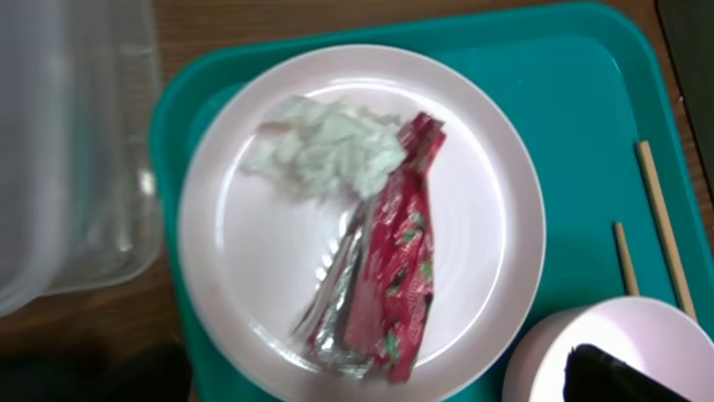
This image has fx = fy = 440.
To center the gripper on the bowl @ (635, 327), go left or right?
Right, no doubt.
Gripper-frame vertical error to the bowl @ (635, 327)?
Move the gripper 9.3 cm down.
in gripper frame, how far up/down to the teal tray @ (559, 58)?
It's 3.4 cm up in the gripper's frame.
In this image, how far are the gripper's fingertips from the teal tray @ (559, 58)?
I estimate 25.4 cm.
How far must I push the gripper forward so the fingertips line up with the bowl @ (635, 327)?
Approximately 11.6 cm.
